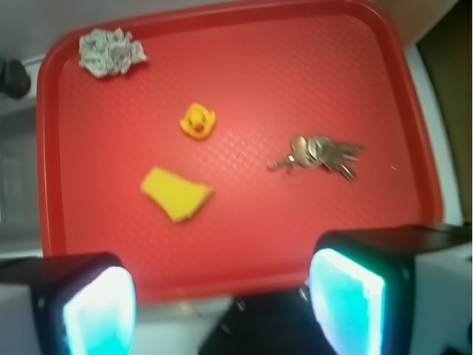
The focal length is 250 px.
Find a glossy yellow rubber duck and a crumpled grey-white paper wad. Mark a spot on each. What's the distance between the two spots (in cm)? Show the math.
Glossy yellow rubber duck: pixel (197, 119), depth: about 22.7 cm
Crumpled grey-white paper wad: pixel (110, 52), depth: about 23.4 cm
Gap in the image plane: about 11.3 cm
Depth gap = 23.4 - 22.7 = 0.7 cm
Straight-line distance = sqrt(gap in the image plane^2 + depth gap^2) = sqrt(11.3^2 + 0.7^2) = 11.3 cm
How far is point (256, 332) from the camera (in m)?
0.214
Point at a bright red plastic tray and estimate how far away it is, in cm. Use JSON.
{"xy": [295, 75], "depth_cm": 25.9}
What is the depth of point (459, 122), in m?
0.240
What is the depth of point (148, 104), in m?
0.257
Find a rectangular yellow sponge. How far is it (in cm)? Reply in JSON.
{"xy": [175, 194], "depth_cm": 22.4}
